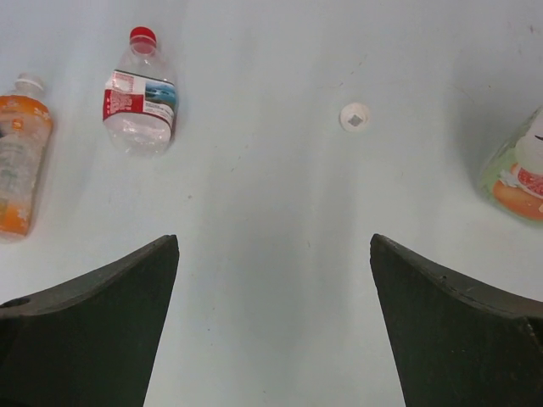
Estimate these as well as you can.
How far must I translate sideways so my jaws align with the red cap at column 140, row 31, in cm? Count left as positive. 16.9
Checking alignment with the red-and-white label at column 131, row 93: does the arm go left or right? left
Check the distance from my fingertips to the white cap at column 355, row 114. [cm] 25.7
How far should the end effector advance along its axis to be level with the red-and-white label at column 131, row 93, in cm? 25.5
what depth is the red cap at column 140, row 31 at
[cm] 41.4
